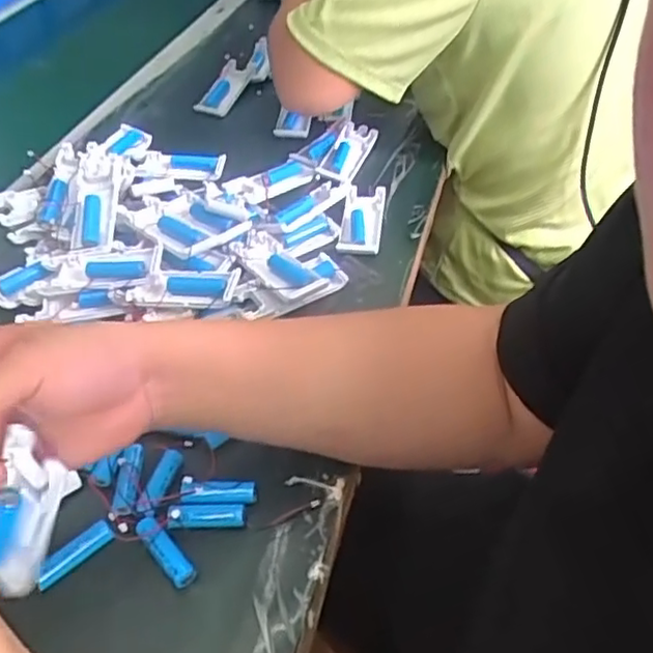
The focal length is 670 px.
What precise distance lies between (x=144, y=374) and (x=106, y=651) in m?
0.16

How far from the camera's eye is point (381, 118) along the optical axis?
794 millimetres

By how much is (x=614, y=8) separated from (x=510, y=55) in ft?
0.33

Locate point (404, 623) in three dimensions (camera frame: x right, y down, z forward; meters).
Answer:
(0.066, 0.251, 0.573)

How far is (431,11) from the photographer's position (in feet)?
1.90

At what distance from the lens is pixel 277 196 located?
68.2cm

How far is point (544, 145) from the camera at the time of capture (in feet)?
2.19

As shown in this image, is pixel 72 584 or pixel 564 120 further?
pixel 564 120

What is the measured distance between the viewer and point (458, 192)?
2.523 feet

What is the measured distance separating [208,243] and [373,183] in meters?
0.22

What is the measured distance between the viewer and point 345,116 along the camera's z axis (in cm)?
76.7

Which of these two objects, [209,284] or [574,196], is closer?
[209,284]

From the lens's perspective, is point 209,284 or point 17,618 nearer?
point 17,618

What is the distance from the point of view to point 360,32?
1.893 ft

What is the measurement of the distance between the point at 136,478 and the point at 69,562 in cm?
6.2

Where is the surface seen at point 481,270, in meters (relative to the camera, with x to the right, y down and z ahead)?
(0.188, -0.069, 0.809)

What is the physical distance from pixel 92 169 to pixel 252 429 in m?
0.37

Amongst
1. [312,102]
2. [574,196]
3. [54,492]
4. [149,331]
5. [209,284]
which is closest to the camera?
[54,492]

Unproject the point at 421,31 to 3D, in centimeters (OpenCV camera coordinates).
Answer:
(8.4, -26.3, 58.9)

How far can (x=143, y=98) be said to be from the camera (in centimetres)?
81.3

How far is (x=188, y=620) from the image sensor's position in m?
0.41

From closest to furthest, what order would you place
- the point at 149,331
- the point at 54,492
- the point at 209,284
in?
the point at 54,492 < the point at 149,331 < the point at 209,284

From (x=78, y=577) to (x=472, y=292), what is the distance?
557 mm
